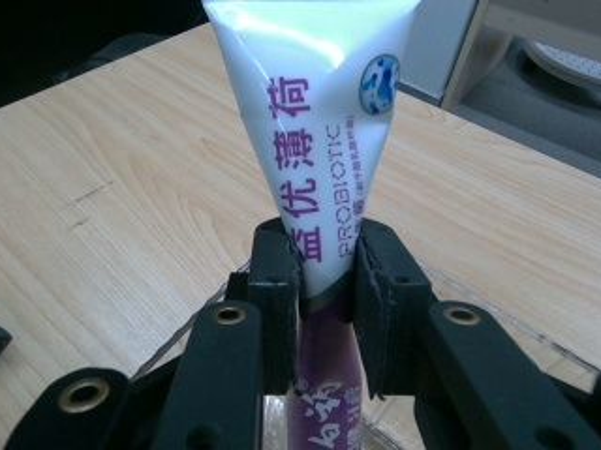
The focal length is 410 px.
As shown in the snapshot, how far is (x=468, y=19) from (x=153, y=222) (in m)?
1.235

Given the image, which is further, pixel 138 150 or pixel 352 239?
pixel 138 150

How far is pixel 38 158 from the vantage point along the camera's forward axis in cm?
30.6

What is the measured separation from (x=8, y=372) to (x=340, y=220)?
0.703 ft

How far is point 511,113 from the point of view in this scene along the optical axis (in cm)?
146.7

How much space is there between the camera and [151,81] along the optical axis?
385 mm

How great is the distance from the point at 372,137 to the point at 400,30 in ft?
0.064

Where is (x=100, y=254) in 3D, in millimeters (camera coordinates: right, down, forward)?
(-127, 18, 253)

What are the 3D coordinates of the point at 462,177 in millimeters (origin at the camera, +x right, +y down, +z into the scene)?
(127, -37, 324)

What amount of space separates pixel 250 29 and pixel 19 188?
28.6 cm

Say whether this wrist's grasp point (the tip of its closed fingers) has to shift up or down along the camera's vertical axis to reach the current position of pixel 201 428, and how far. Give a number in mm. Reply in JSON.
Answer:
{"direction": "down", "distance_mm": 18}

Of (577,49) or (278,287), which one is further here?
(577,49)

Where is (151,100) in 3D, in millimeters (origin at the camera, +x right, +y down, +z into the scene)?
(-136, -114, 366)

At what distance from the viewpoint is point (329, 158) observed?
0.259 ft

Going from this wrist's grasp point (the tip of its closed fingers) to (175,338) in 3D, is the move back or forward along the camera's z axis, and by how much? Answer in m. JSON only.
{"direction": "forward", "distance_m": 0.106}

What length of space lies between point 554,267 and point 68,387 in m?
0.293

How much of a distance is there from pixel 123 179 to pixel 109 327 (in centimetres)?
11.9

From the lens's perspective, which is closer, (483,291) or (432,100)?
(483,291)

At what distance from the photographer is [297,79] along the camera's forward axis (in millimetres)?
73

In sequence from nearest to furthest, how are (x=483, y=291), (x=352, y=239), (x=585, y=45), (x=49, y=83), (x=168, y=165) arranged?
(x=352, y=239)
(x=483, y=291)
(x=168, y=165)
(x=585, y=45)
(x=49, y=83)

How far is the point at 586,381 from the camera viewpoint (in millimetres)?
223

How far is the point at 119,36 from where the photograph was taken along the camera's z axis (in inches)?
56.73

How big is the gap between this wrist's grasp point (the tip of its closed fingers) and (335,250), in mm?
26

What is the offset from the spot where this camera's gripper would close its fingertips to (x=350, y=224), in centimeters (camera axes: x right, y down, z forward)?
(0.6, -0.7, -2.7)

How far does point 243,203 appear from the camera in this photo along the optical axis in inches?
11.37

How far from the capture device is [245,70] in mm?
76

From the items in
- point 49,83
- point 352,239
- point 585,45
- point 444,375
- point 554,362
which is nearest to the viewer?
point 444,375
